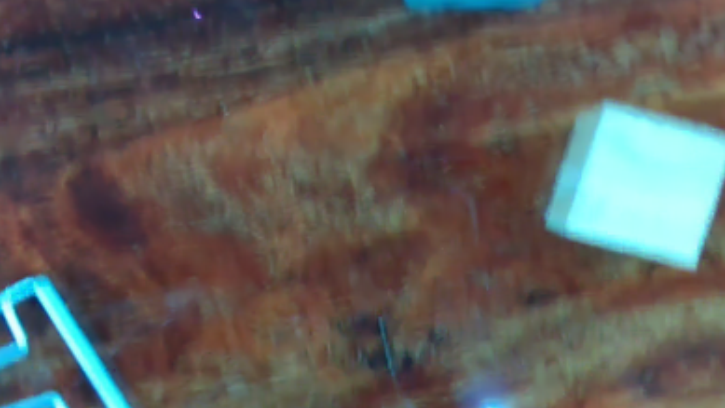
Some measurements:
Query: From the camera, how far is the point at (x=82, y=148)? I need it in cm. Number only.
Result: 44.7
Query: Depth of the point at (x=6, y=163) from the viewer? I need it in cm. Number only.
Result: 45.0
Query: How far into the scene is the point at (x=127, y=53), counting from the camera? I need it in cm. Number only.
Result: 44.3
